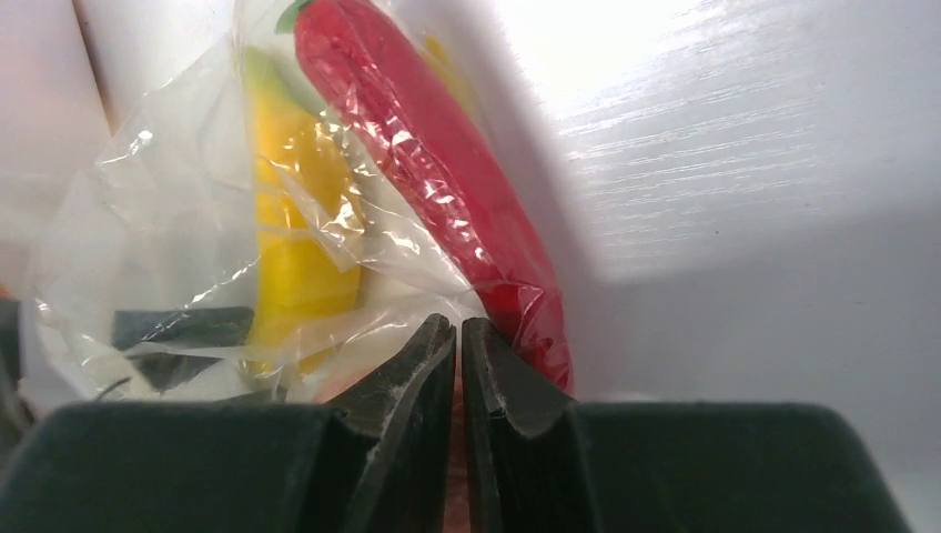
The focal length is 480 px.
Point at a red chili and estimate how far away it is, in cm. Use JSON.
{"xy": [377, 83], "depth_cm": 12.1}
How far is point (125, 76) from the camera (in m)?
0.247
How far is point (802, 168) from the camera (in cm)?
9.5
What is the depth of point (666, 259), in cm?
11.8
